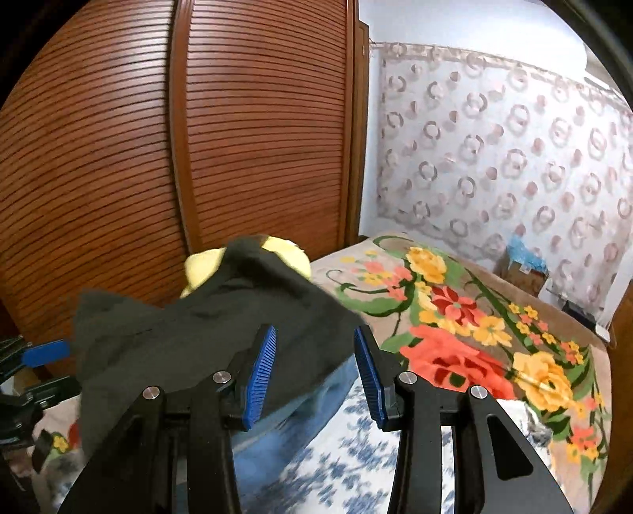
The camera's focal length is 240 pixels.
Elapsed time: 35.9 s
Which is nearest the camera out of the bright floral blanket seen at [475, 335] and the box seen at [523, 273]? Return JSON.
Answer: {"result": "bright floral blanket"}
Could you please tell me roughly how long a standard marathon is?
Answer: A standard marathon is about 42.2 kilometres long.
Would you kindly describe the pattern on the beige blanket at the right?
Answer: Large red and yellow flowers with green leaves
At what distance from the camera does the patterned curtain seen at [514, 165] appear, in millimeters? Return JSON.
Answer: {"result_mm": 1109}
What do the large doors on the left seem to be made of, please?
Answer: They seem to be made of wood.
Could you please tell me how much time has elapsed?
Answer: The elapsed time is 35.9 seconds.
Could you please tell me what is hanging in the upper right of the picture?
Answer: A curtain
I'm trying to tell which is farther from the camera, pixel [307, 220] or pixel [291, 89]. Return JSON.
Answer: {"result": "pixel [307, 220]"}
